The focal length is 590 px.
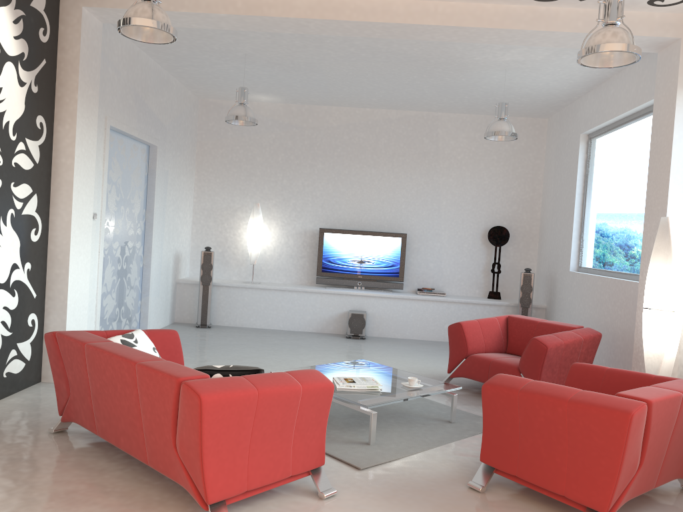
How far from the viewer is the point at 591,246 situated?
7456 millimetres

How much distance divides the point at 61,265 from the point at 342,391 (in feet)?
9.00

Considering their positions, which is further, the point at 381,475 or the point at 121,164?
the point at 121,164

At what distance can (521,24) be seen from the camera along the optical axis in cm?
499

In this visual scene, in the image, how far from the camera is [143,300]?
774 cm

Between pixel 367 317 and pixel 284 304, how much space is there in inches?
49.7

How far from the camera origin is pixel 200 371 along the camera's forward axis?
10.4 ft

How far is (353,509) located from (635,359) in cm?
343

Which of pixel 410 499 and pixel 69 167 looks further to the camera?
pixel 69 167

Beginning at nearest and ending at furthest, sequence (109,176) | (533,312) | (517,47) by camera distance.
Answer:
(517,47)
(109,176)
(533,312)

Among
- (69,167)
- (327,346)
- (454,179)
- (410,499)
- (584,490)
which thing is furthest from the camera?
(454,179)

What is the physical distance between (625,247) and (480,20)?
10.1 ft

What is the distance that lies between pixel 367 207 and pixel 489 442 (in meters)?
6.11

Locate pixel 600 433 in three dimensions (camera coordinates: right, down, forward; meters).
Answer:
(1.32, 0.90, 3.01)

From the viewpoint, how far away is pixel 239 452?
2936 millimetres

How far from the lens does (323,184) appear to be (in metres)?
9.39

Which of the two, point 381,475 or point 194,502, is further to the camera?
point 381,475

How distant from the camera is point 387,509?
3213mm

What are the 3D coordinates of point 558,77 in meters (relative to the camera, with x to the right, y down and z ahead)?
(2.56, -2.11, 6.96)

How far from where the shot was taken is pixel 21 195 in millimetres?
4757

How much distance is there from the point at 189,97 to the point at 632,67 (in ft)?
19.7

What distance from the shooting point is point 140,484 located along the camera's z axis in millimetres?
3316

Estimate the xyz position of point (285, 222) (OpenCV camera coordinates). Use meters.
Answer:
(-0.89, -0.54, 9.43)
